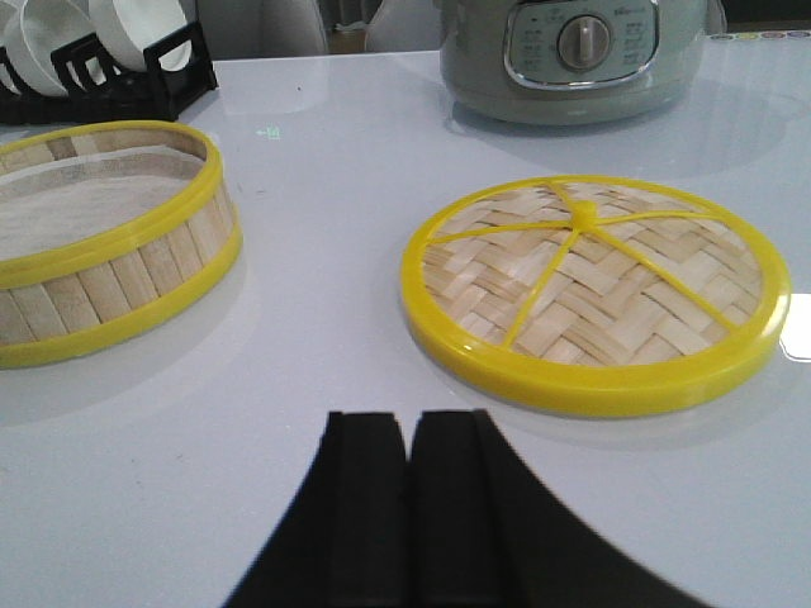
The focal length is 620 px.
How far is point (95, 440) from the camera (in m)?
0.318
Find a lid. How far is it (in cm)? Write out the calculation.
Position in the image: (594, 288)
Opposite edges: (401, 275), (784, 317)
Size in the image = √((784 − 401)² + (317 − 275)²) = 385 px
Physical size ≈ 20.2 cm
Distance = focal length × physical size / size in the image = 620 × 20.2 / 385 = 32.5 cm
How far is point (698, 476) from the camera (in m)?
0.268
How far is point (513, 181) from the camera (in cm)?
46.3
